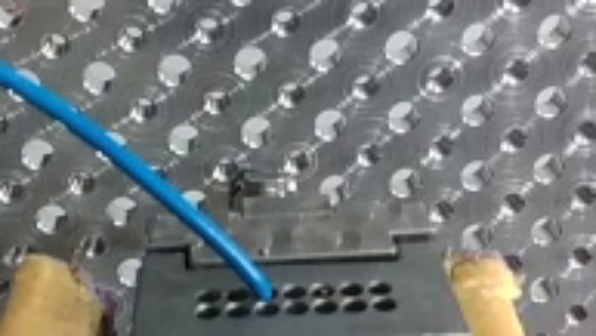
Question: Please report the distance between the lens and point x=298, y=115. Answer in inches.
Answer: 10.7

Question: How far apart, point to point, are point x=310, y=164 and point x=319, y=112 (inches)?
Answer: 0.7

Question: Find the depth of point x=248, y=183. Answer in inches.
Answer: 10.8

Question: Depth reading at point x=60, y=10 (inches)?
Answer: 9.8

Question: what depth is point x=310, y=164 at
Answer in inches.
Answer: 10.9

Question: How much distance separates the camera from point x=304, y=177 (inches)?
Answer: 11.0

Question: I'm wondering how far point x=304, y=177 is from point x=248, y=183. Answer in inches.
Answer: 0.7

